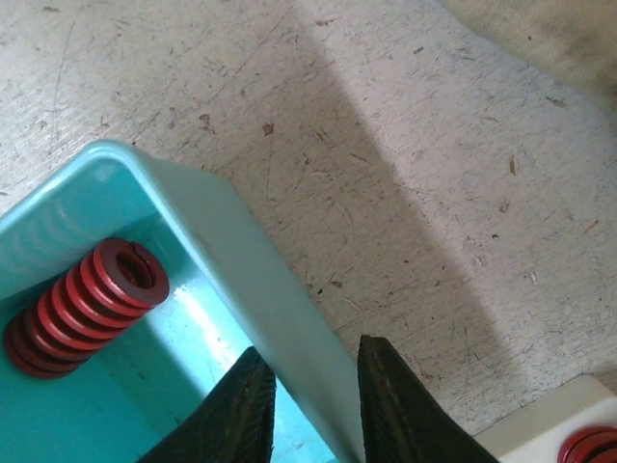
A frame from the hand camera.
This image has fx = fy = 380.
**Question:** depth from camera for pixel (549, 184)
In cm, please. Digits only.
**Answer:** 13.6

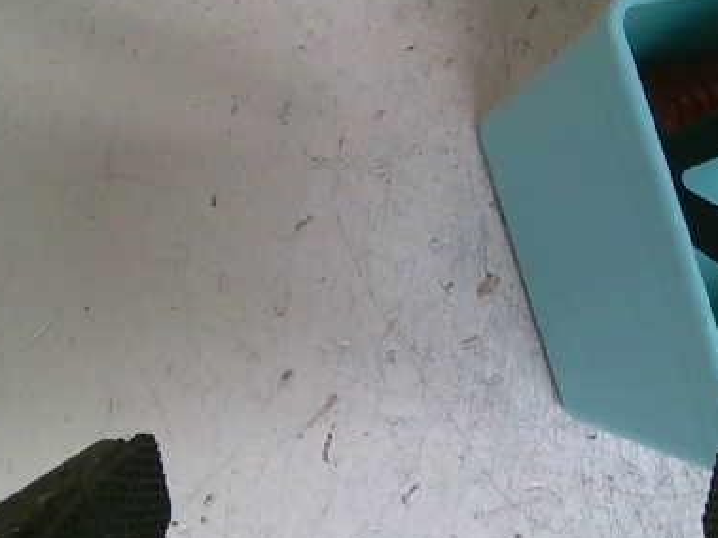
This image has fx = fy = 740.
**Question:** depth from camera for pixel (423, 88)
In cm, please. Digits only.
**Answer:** 20.6

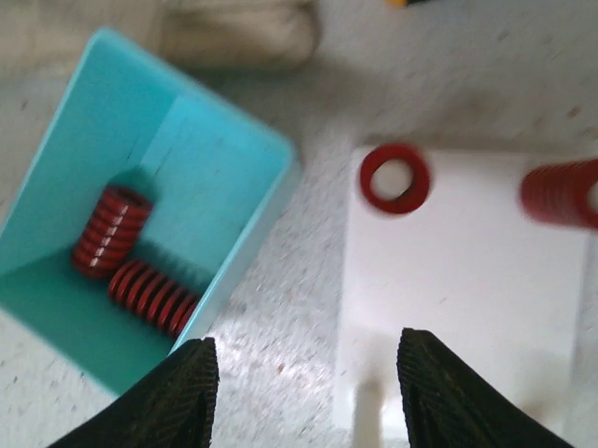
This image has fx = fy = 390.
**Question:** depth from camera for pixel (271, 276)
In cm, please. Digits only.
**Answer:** 23.5

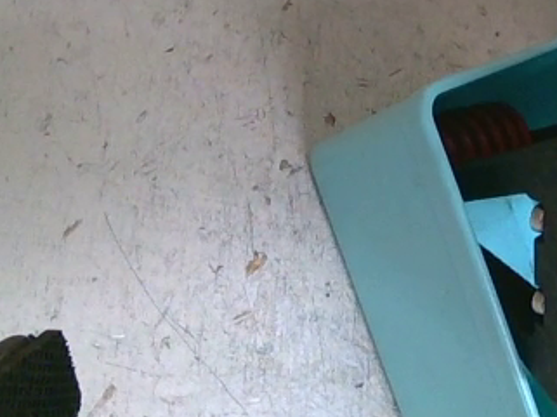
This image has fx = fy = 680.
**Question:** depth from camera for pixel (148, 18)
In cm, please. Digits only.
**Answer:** 20.5

